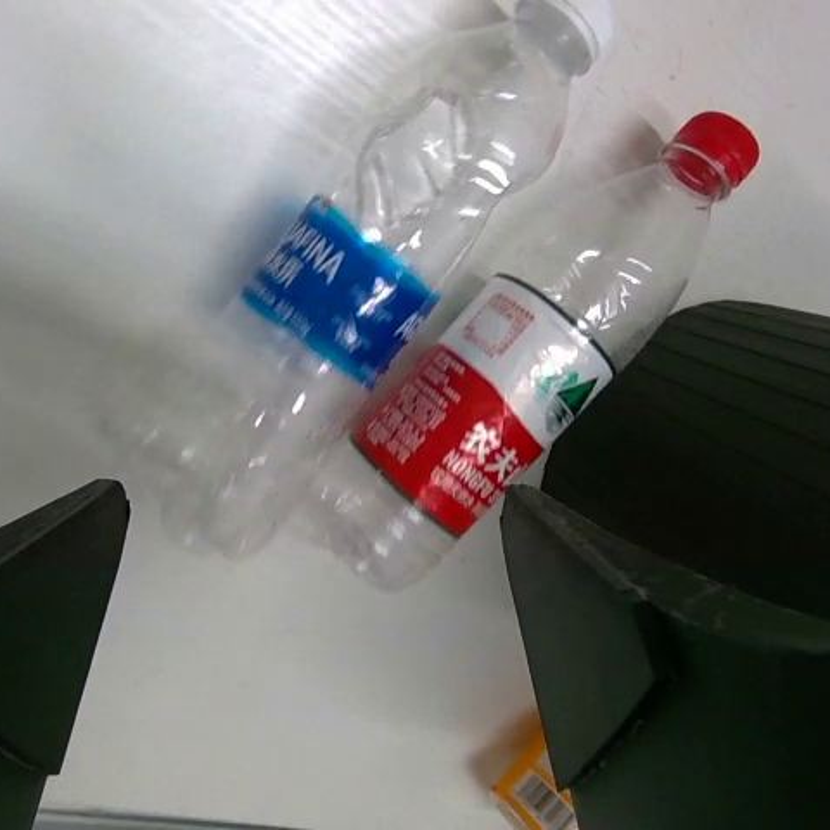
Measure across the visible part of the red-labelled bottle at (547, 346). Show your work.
Real size ≈ 5.8 cm
Edges: (485, 288), (598, 393)
Apparent size = √((598 - 485)² + (393 - 288)²) = 154 px
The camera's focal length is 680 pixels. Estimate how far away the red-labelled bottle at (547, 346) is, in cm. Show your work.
Distance = focal length · real size / apparent size = 680 · 5.8 / 154 = 25.6 cm
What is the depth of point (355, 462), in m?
0.268
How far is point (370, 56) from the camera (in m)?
0.240
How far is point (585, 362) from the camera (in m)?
0.248
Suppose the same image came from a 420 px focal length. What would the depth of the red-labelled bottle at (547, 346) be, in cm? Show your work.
Distance = focal length · real size / apparent size = 420 · 5.8 / 154 = 15.8 cm
